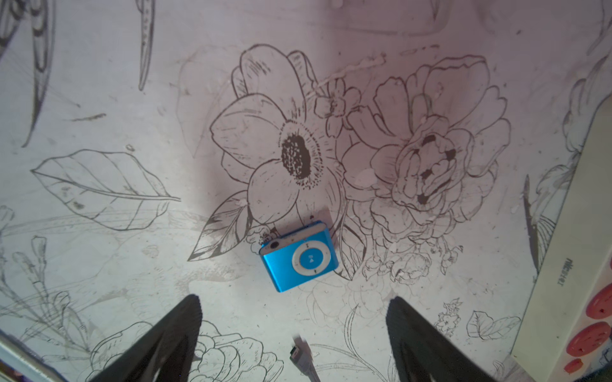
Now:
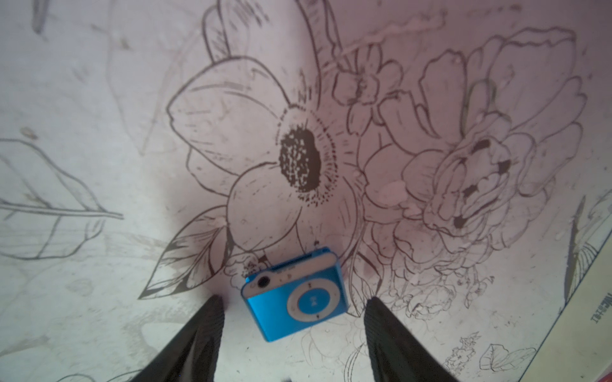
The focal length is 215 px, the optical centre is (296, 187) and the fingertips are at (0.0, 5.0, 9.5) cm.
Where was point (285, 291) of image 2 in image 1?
[290, 249]
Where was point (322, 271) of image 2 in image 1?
[315, 234]
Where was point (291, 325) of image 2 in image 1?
[296, 278]
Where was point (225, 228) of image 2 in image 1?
[246, 206]
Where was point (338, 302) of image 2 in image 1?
[330, 260]
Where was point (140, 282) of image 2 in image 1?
[189, 248]
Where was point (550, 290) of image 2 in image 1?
[519, 259]
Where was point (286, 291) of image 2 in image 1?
[290, 250]
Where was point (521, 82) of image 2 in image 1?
[450, 93]
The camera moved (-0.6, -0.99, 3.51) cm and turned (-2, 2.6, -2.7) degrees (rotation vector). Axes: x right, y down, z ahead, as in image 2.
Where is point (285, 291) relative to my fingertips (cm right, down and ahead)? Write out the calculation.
In image 1: (290, 249)
Lens distortion: small
With the camera's turn undone = (290, 249) rotated by (2, -2.6, 2.7) degrees = (278, 241)
Shift in y = 241 - 291 = -50 px
Pixels from centre = 241 - 187 = 54 px
Depth = (focal length × move down - pixels from centre × move ahead) / shift = (215 × (-0.99) - 54 × 3.51) / (-50) = (-212.85 - 189.54) / (-50) = -402.39 / (-50) = 8.0 cm
Right of the camera ≈ -0.4 cm
Down from the camera ≈ 3.7 cm
Offset = (right, down, depth) - fingertips = (-0.4, 3.7, 8.0) - (0.0, 5.0, 9.5) = (-0.4, -1.3, -1.5) cm
If I closed now, would that point be between the fingertips? no
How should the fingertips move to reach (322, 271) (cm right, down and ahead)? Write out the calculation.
In image 1: (315, 234)
Lens distortion: small
With the camera's turn undone = (315, 234) rotated by (2, -2.6, 2.7) degrees = (303, 227)
Shift in y = 227 - 271 = -44 px
Pixels from centre = 227 - 187 = 40 px
Depth = (focal length × move down - pixels from centre × move ahead) / shift = (215 × (-0.99) - 40 × 3.51) / (-44) = (-212.85 - 140.4) / (-44) = -353.25 / (-44) = 8.0 cm
Right of the camera ≈ 1.0 cm
Down from the camera ≈ 2.9 cm
Offset = (right, down, depth) - fingertips = (1.0, 2.9, 8.0) - (0.0, 5.0, 9.5) = (1.0, -2.1, -1.5) cm
If I closed now, would that point be between the fingertips? no
